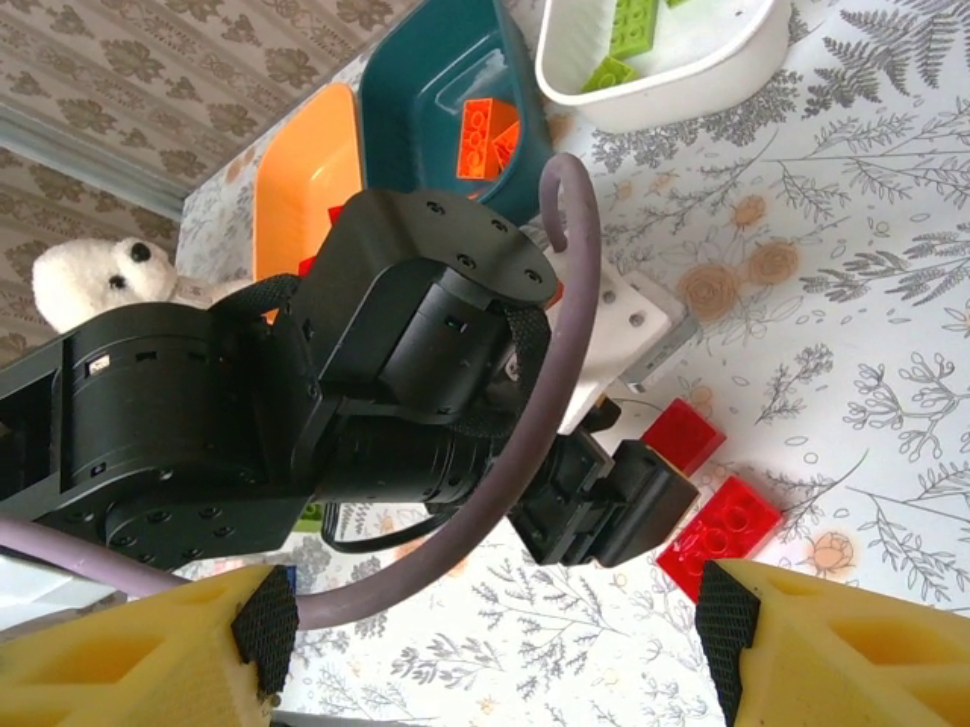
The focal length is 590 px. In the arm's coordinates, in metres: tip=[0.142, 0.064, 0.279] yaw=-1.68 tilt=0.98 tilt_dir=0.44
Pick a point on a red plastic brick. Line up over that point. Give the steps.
Red plastic brick: pixel (735, 521)
Where the gripper would land: (827, 575)
Offset right in the image ~ -0.034 m
Offset up in the image ~ 0.027 m
Image right, in the arm's axes = (cos(yaw), sin(yaw)) = (cos(-1.68), sin(-1.68)) = (-0.109, -0.994)
Image up, in the arm's axes = (-sin(yaw), cos(yaw)) = (0.994, -0.109)
Move = offset right * image right + offset up * image up = -0.034 * (-0.109, -0.994) + 0.027 * (0.994, -0.109) = (0.031, 0.031) m
Target = tip + move = (0.142, 0.064) + (0.031, 0.031) = (0.173, 0.095) m
Distance to move = sqrt(0.031**2 + 0.031**2) = 0.044 m
Lined up before the move (within 0.02 m)? 0.044 >= 0.02, so no
